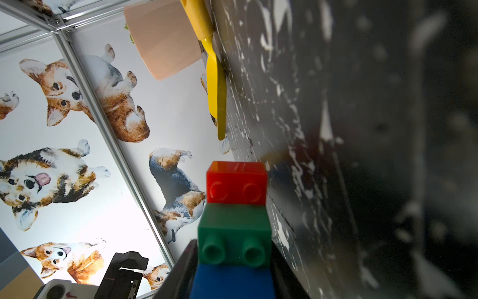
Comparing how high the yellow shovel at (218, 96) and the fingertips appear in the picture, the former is higher.
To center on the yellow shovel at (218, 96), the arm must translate left.
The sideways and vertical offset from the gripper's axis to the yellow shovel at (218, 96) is 1.7 centimeters to the left and 5.7 centimeters up.
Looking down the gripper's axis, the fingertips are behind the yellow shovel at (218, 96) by 12.5 centimeters.
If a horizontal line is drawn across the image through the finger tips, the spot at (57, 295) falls below it.
